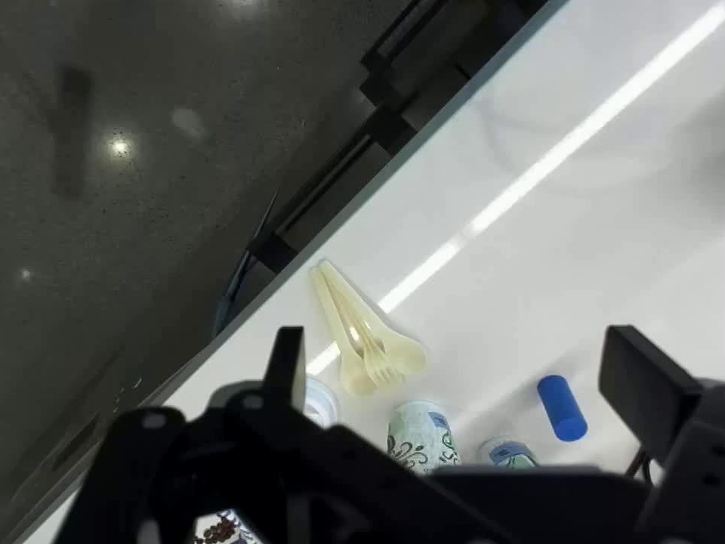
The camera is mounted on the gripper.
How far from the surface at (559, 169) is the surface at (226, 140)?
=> I get 102.1 cm.
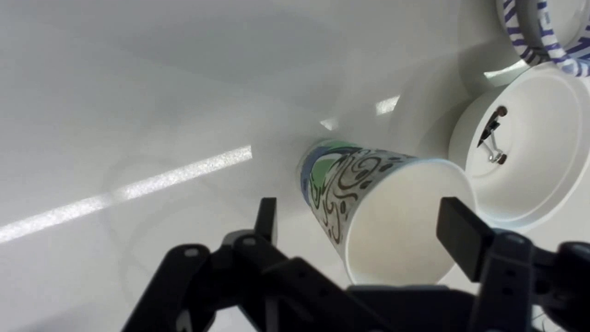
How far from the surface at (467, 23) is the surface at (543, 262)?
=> I get 23.7 cm.
